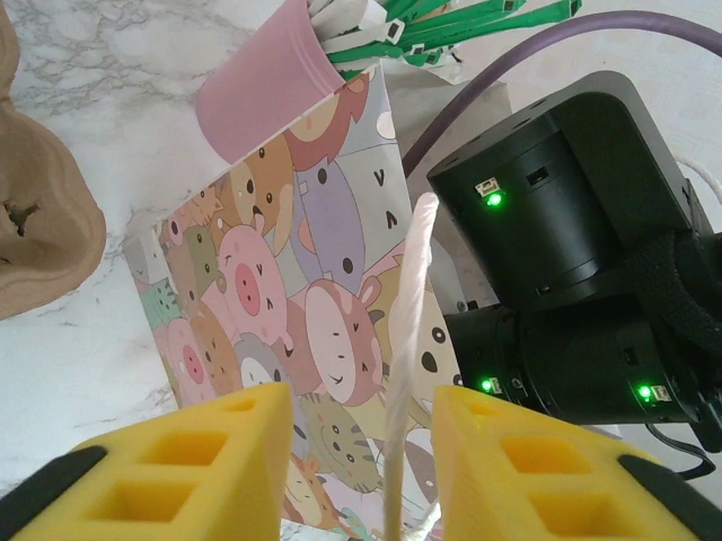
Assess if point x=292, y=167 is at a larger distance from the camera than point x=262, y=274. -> no
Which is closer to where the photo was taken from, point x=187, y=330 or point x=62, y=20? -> point x=187, y=330
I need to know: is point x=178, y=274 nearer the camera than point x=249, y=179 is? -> no
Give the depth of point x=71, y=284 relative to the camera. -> 23.8 cm
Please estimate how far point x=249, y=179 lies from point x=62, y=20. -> 26.5 cm
